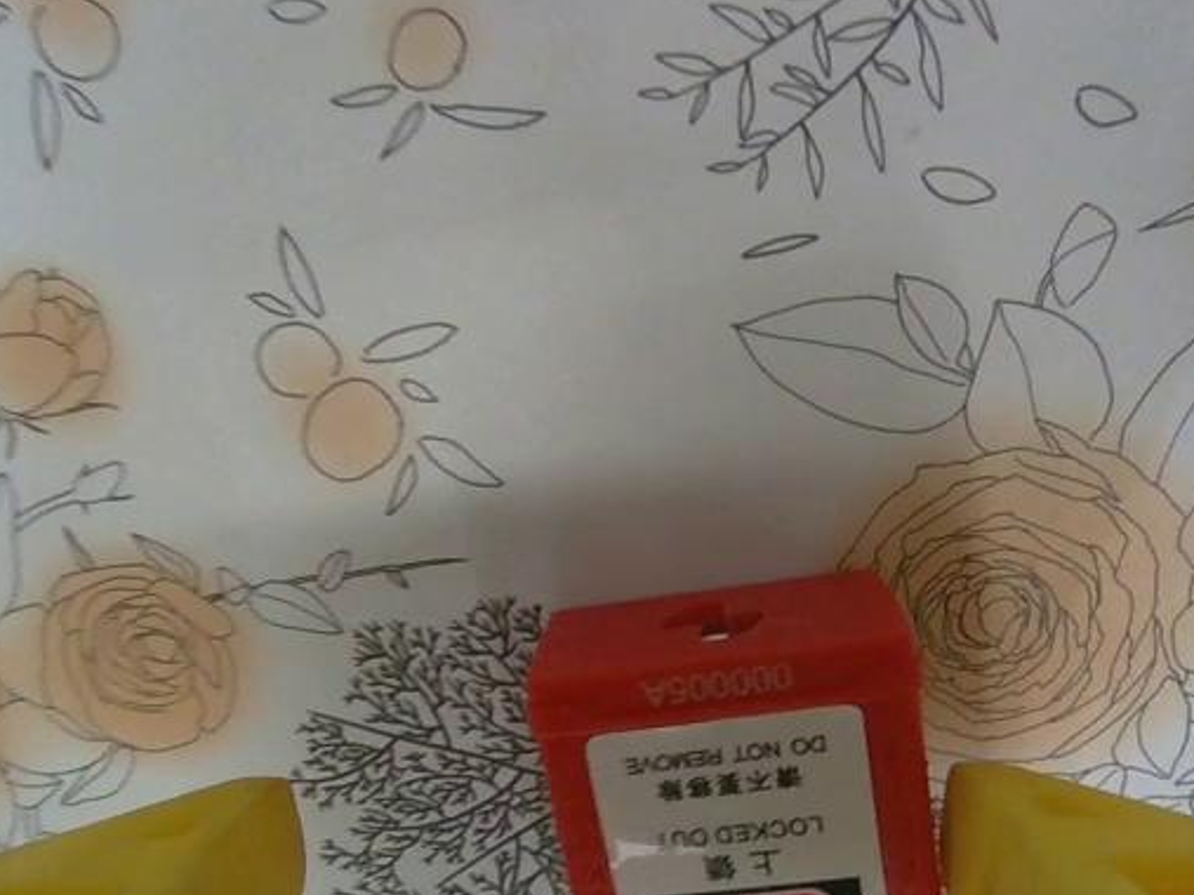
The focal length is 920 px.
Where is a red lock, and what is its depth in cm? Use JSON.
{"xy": [733, 736], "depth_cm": 8.9}
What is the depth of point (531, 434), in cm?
10.5
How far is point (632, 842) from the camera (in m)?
0.093
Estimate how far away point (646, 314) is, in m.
0.101
